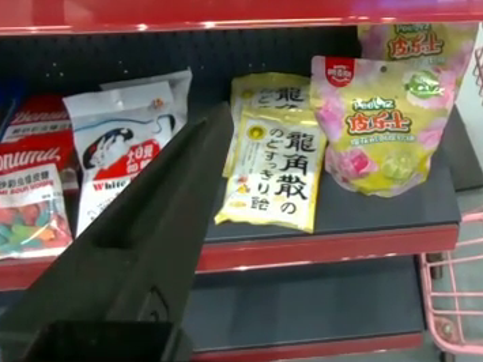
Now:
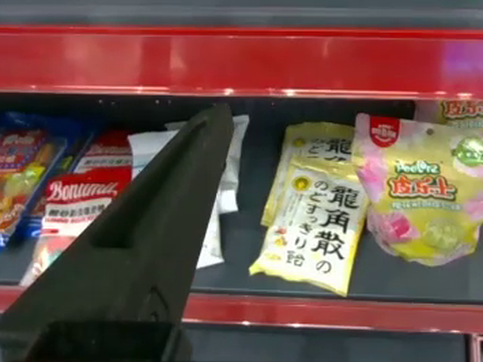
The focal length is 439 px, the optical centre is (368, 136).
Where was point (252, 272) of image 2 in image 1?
[218, 221]
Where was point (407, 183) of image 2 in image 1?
[364, 119]
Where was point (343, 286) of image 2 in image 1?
[309, 223]
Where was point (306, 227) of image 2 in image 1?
[267, 173]
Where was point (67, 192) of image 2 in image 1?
[0, 163]
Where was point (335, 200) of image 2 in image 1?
[292, 146]
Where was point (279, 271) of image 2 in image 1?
[245, 217]
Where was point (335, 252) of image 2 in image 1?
[298, 193]
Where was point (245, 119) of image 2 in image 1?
[188, 74]
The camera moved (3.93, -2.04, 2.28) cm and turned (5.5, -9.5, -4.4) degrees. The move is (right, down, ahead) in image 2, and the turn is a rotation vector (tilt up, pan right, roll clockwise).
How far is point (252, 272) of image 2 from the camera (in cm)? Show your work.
Same point in image 1: (218, 221)
Lens distortion: small
Without the rotation = (218, 221) rotated by (-5.5, 9.5, 4.4) degrees = (286, 252)
Shift in x = 286 - 252 = 34 px
Pixels from centre = 286 - 368 = -82 px
Depth = (focal length * move right - pixels from centre * move ahead) / shift = (439 * 3.93 - (-82) * 2.28) / 34 = (1725.27 - (-186.96)) / 34 = 1912.23 / 34 = 56.2 cm
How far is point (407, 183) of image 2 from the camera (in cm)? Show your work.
Same point in image 1: (364, 119)
Lens distortion: small
Without the rotation = (364, 119) rotated by (-5.5, 9.5, 4.4) degrees = (437, 164)
Shift in x = 437 - 407 = 30 px
Pixels from centre = 437 - 368 = 69 px
Depth = (focal length * move right - pixels from centre * move ahead) / shift = (439 * 3.93 - 69 * 2.28) / 30 = (1725.27 - 157.32) / 30 = 1567.95 / 30 = 52.3 cm
